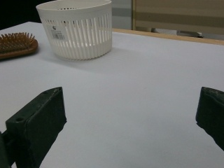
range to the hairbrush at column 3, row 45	36.3 centimetres
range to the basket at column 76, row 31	28.2 centimetres
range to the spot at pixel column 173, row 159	14.3 centimetres
